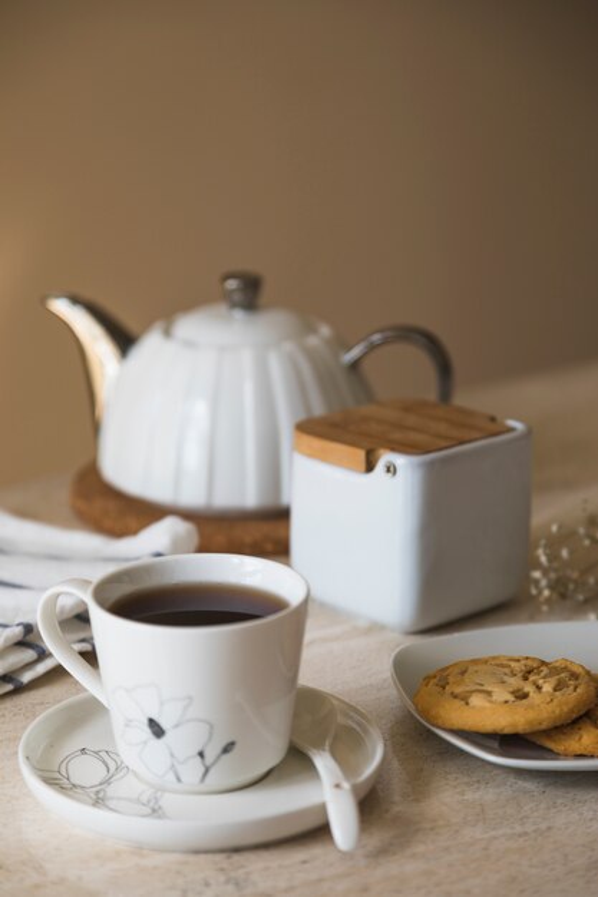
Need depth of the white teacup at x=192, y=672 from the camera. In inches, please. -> About 30.8 inches from the camera.
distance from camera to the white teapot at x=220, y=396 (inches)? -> The camera is 44.6 inches from the white teapot at x=220, y=396.
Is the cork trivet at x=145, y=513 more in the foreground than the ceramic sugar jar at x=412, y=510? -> No.
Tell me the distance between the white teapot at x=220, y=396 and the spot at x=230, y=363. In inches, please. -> It's about 0.8 inches.
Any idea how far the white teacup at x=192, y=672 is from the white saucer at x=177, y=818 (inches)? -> I get 2.4 inches.
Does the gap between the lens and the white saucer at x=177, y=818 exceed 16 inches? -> Yes.
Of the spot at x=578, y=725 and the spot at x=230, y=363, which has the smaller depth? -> Going with the spot at x=578, y=725.
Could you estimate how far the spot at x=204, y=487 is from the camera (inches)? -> Close to 44.4 inches.
